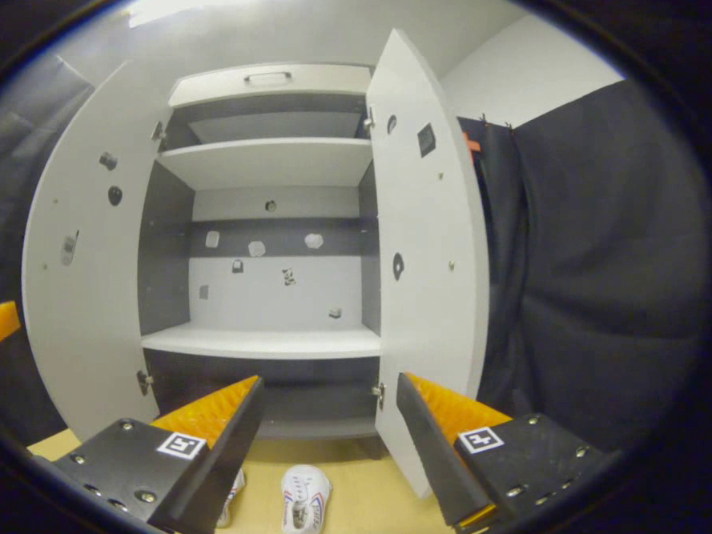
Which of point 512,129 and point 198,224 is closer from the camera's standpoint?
point 198,224

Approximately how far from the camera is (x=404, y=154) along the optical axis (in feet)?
1.040

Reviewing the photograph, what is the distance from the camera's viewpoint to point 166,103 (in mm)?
351

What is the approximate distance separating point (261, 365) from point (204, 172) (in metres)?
0.602

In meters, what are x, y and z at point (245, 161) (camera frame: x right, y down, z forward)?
(-0.251, -0.285, 0.516)

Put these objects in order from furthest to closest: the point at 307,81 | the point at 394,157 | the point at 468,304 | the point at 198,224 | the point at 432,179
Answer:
the point at 198,224, the point at 307,81, the point at 394,157, the point at 432,179, the point at 468,304

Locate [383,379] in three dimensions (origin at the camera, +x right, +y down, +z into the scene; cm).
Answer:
(5.1, 21.6, 40.0)

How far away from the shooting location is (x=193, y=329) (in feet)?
1.751

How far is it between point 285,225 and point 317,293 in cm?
23.5

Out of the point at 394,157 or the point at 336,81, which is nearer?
the point at 394,157

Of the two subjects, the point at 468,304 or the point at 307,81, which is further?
the point at 307,81

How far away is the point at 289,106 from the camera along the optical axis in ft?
1.679

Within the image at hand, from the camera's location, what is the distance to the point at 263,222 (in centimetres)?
68.3

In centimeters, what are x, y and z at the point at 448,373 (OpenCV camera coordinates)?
(9.2, 11.4, 21.6)

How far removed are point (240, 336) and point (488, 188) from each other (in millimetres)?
1112

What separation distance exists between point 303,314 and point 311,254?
19.2 centimetres

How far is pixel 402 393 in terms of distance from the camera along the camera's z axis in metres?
0.136

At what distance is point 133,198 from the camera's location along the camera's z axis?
33.3 cm

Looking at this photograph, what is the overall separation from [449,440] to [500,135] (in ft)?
4.660

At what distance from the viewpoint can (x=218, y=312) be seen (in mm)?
652

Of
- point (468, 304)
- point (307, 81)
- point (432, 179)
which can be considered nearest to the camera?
point (468, 304)

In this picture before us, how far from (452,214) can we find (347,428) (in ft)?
1.490

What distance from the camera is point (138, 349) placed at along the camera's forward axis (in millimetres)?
329
